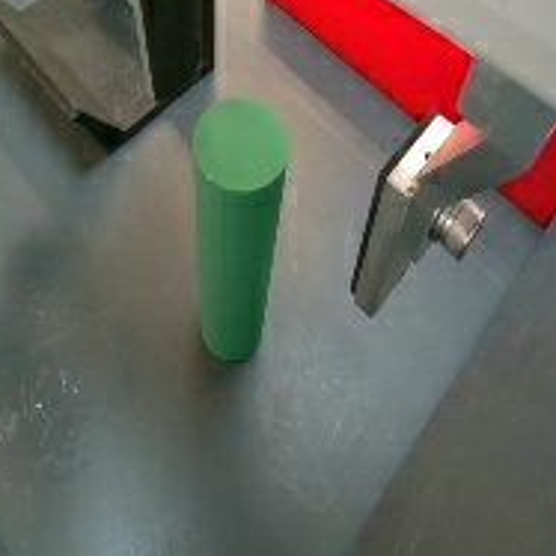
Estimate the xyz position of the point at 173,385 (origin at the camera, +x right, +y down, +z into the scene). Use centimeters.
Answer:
(-5.0, 3.9, 22.3)

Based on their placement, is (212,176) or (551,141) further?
(551,141)

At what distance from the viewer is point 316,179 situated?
0.28m

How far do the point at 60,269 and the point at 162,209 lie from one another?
60 millimetres

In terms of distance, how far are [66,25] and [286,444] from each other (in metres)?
0.26

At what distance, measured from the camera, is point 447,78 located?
0.28 m

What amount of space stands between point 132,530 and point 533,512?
154 mm

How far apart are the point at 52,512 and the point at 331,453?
0.410 ft

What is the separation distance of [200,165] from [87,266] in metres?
0.12

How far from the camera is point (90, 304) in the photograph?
23.3cm

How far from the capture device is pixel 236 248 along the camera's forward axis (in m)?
0.17

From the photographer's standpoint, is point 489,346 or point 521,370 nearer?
point 521,370

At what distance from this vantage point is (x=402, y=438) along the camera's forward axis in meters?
0.23

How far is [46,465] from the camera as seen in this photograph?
0.20m

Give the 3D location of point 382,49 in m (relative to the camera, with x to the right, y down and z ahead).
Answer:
(0.067, -0.112, 0.304)

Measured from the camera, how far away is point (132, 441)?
0.688ft

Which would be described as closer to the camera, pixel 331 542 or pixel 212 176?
pixel 212 176

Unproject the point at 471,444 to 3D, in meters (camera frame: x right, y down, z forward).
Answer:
(0.080, 0.052, 0.201)

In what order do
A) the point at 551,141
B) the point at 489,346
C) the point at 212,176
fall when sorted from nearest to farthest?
the point at 212,176
the point at 489,346
the point at 551,141

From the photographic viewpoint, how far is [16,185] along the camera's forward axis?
0.843ft

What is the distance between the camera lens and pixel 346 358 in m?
0.24

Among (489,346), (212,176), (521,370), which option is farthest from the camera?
(489,346)

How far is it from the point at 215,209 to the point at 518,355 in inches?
5.99
